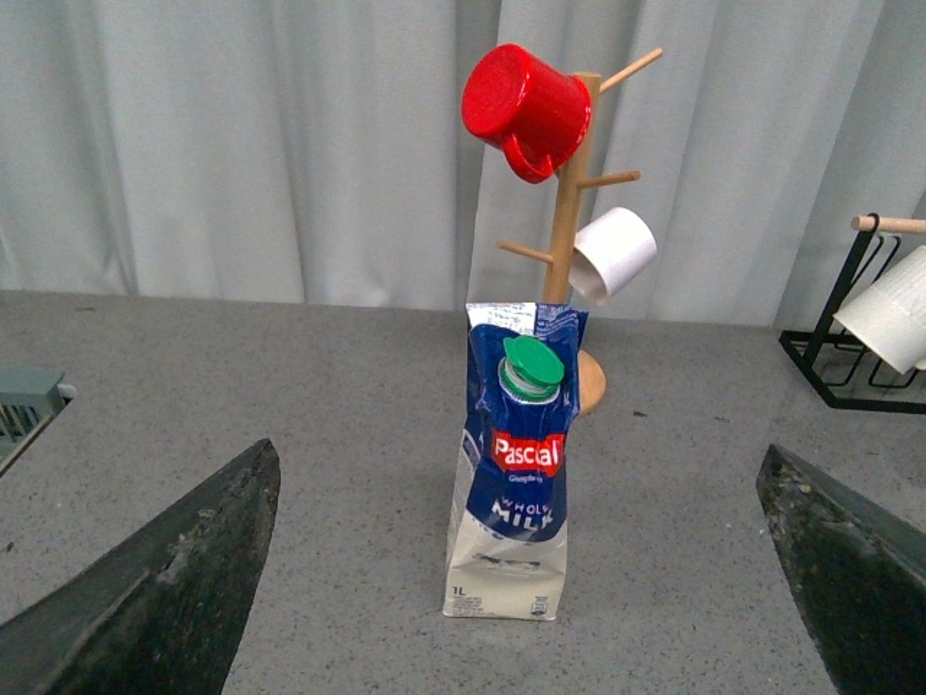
- approach-axis distance from the jaw tips to the cup at 528,109 (centimeters): 34.1
- the cup at 528,109 left/right of gripper: right
